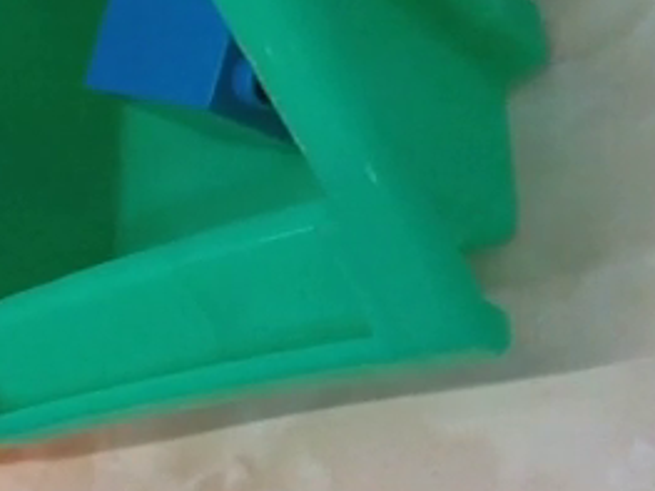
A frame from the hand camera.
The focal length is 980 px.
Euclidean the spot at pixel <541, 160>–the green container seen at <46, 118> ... 4.5 inches
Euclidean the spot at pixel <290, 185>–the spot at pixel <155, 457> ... 2.6 inches
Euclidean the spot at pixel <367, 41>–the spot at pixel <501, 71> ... 1.7 inches
